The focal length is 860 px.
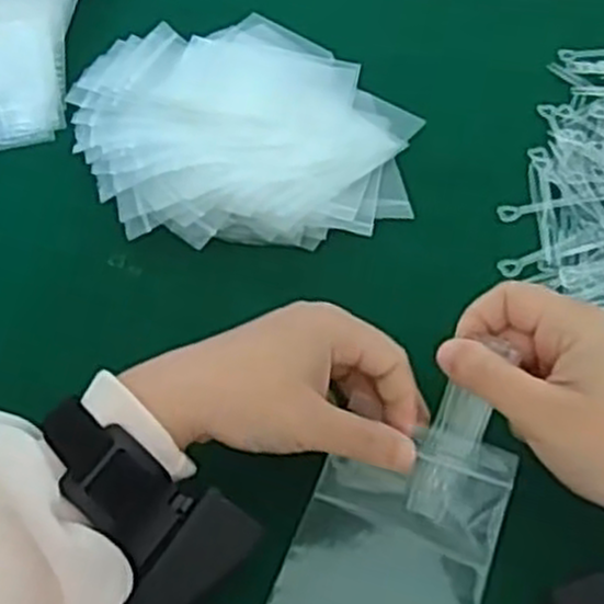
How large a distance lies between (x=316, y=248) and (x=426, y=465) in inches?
5.86

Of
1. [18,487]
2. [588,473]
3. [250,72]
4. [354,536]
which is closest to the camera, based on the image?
[18,487]

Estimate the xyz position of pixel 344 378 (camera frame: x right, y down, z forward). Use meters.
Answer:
(0.019, 0.036, 0.434)

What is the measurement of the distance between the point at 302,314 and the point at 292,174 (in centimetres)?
14.0

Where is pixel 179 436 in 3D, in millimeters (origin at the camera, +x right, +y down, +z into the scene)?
(-53, 57, 373)

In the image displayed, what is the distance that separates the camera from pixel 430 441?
1.403 feet

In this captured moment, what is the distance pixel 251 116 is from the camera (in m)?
0.554

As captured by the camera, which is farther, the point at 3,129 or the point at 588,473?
the point at 3,129

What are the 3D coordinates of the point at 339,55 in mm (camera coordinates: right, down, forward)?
(27, -181, 623)

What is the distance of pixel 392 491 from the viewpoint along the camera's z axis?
1.409ft

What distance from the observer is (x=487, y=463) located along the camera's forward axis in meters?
0.419

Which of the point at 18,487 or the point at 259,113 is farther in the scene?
the point at 259,113

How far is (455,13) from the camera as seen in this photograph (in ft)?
2.180

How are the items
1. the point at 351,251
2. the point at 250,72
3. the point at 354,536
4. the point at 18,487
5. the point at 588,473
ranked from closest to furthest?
the point at 18,487 → the point at 588,473 → the point at 354,536 → the point at 351,251 → the point at 250,72

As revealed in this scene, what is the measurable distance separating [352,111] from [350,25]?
0.377 feet

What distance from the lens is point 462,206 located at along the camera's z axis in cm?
54.0

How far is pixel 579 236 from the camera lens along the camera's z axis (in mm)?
529

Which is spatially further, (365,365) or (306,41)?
(306,41)

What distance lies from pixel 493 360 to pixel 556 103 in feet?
0.898

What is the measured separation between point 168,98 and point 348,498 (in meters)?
0.283

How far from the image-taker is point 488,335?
1.354 feet

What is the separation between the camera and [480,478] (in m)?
0.418

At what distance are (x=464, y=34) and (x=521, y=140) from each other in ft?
0.399
